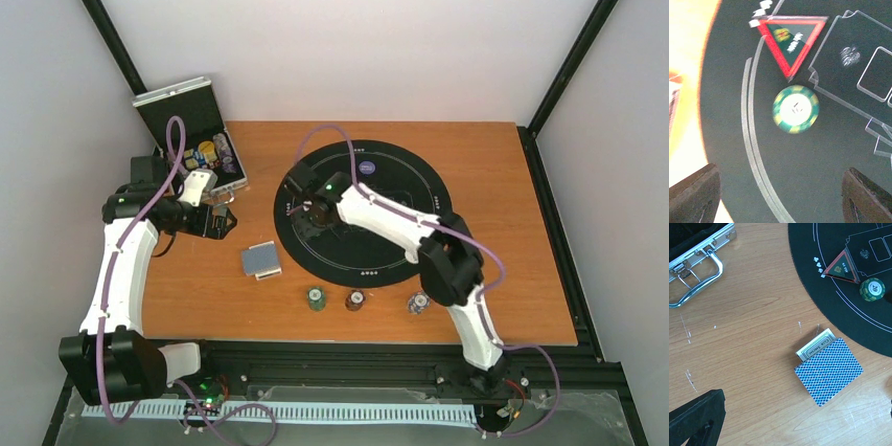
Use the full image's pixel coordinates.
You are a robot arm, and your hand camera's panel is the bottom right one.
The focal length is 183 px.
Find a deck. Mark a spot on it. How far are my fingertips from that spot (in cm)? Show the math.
Where the fingertips would meet: pixel (808, 400), depth ≈ 9.5 cm
Deck: pixel (830, 370), depth ≈ 26.0 cm
Forward = object depth - fingertip depth = 26.0 - 9.5 = 16.5 cm
Right of the fingertips ≈ 3.2 cm
Down from the fingertips ≈ 1.6 cm
Distance = √(forward² + right² + down²) = √(16.5² + 3.2² + 1.6²) = 16.9 cm
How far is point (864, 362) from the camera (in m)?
0.314
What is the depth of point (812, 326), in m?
0.303
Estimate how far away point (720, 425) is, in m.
0.091
